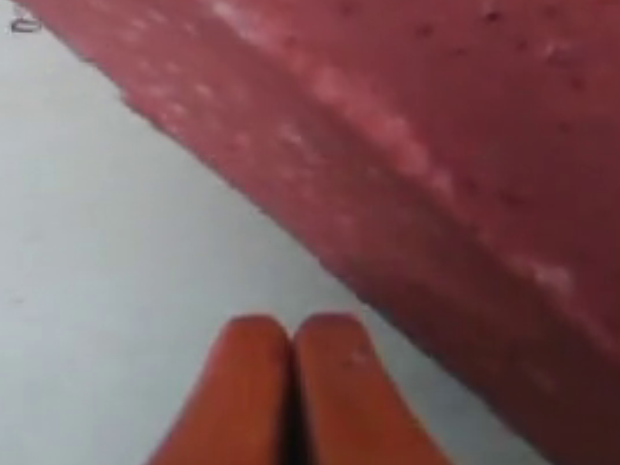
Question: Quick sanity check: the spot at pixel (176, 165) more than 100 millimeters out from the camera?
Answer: Yes

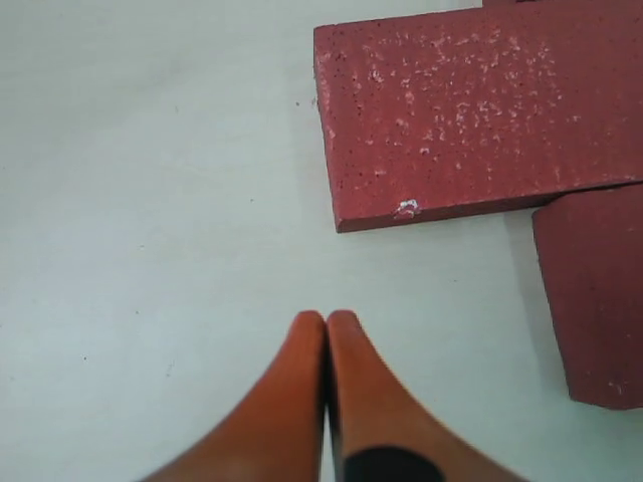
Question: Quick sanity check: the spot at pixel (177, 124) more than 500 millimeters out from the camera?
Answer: No

